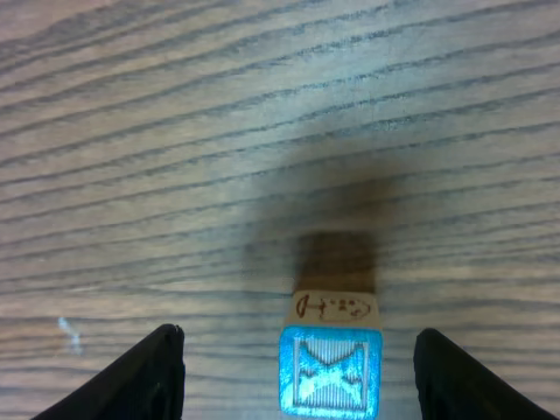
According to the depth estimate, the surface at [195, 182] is 5.6 inches from the camera.
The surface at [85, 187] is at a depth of 5.9 inches.
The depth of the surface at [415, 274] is 5.3 inches.
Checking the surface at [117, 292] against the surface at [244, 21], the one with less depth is the surface at [244, 21].
